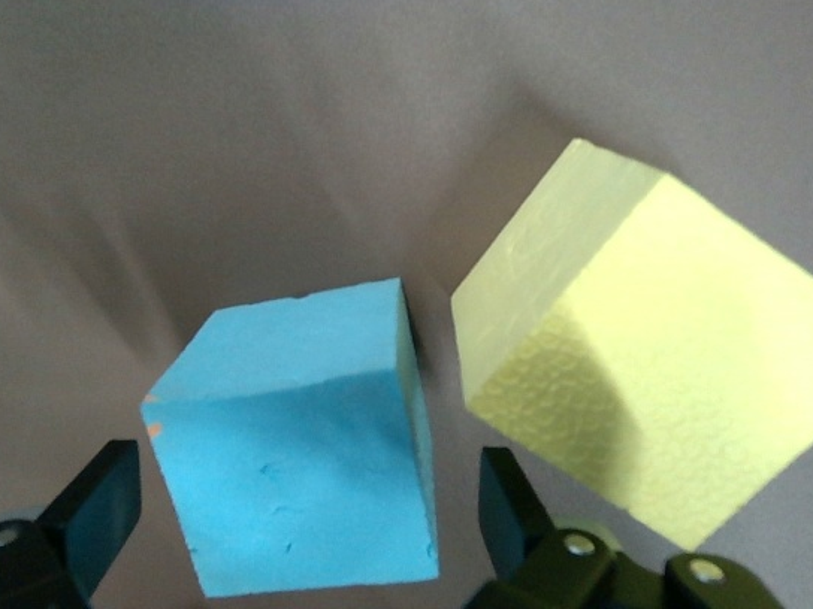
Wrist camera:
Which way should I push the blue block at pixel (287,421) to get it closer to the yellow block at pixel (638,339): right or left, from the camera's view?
right

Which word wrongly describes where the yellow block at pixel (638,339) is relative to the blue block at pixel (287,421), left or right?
left

